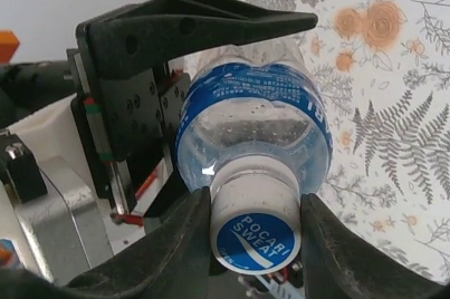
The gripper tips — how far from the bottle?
0.026 metres

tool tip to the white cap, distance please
0.012 metres

